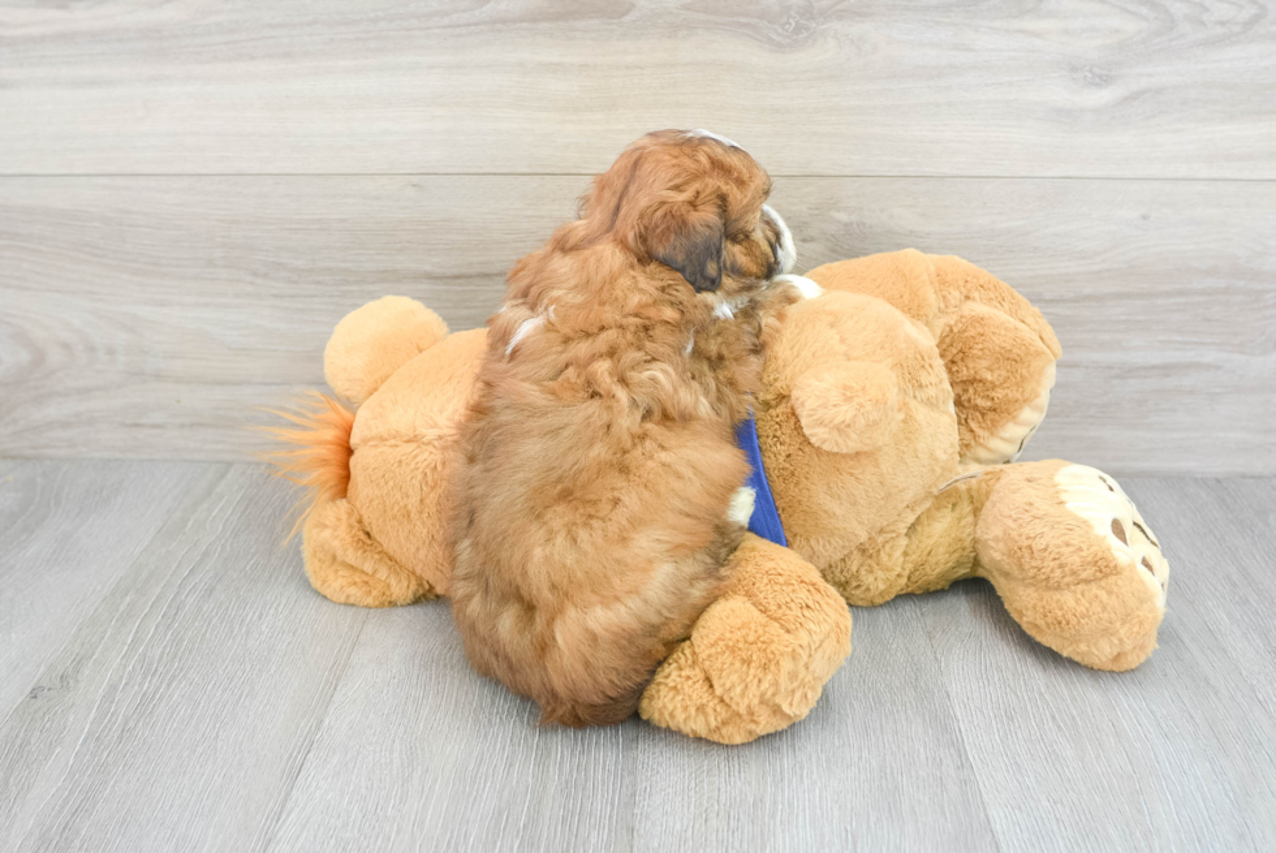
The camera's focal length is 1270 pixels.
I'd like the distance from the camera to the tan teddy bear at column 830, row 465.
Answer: 63.8 centimetres
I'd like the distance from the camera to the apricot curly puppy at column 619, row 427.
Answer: 58.4 centimetres
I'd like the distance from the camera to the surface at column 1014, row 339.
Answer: 67.1 centimetres
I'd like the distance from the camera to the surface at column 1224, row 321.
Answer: 77.6 centimetres
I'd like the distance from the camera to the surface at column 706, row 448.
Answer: 59.6 centimetres
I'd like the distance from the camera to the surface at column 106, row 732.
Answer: 64.0 centimetres
